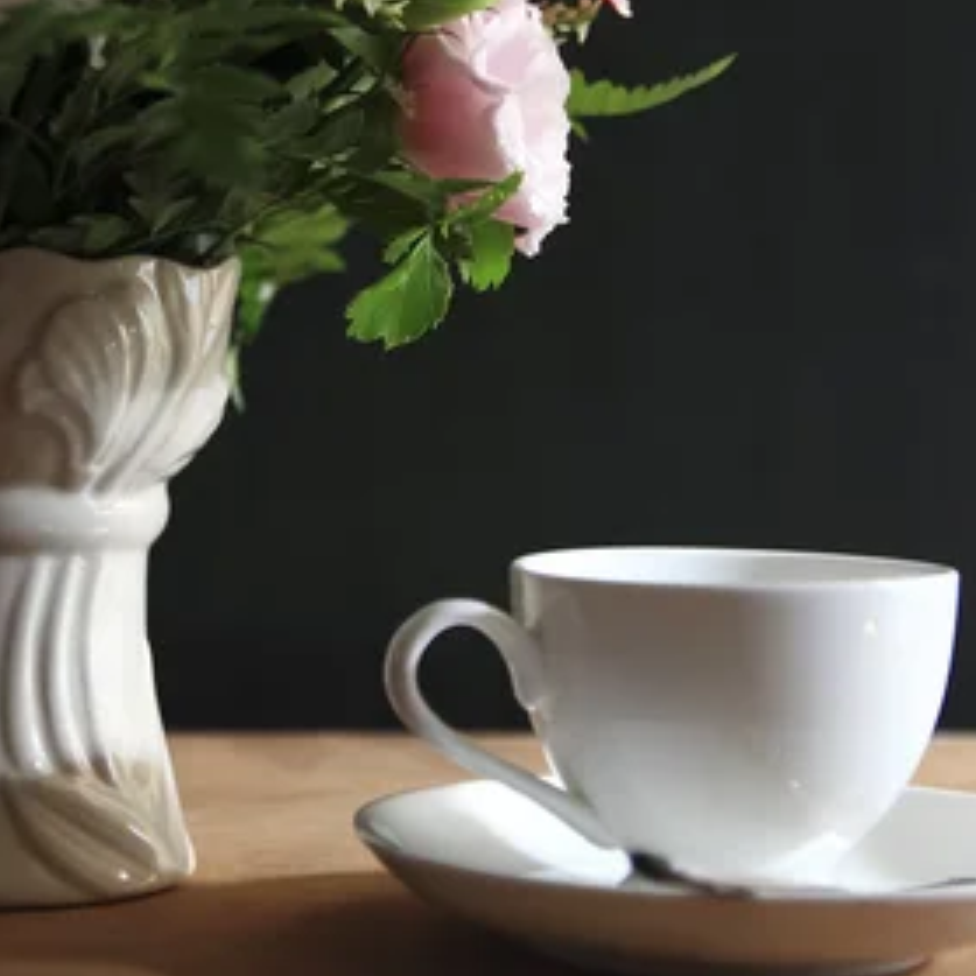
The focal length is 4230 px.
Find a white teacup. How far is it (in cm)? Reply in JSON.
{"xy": [708, 694], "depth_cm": 82.1}
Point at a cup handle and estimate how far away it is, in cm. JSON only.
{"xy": [522, 694], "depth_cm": 85.1}
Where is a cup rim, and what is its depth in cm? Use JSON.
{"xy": [753, 582], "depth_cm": 88.9}
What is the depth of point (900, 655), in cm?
83.3
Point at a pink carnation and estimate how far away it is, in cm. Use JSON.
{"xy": [494, 106], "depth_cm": 87.7}
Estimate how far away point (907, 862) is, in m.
0.883
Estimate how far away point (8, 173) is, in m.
0.858
